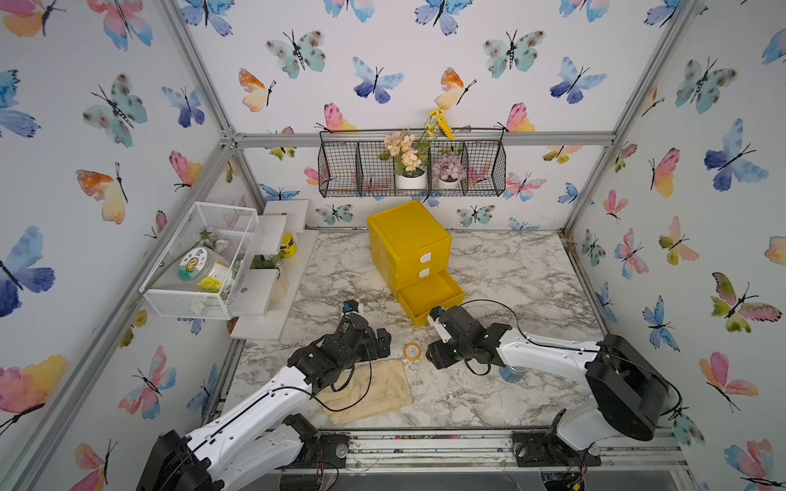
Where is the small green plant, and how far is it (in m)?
(271, 261), 0.984 m
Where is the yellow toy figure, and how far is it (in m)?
(290, 248), 1.100 m
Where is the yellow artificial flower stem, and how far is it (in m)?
(437, 121), 0.834 m
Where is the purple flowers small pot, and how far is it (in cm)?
(448, 170), 89.0 cm
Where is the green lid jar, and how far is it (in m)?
(200, 263), 0.640 m
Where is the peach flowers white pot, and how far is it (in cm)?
(408, 153), 81.9 cm
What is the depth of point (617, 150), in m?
0.972
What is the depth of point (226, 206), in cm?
76.2
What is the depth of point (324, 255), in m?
1.155
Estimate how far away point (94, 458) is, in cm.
55.0
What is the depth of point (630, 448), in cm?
76.5
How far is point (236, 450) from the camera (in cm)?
44.9
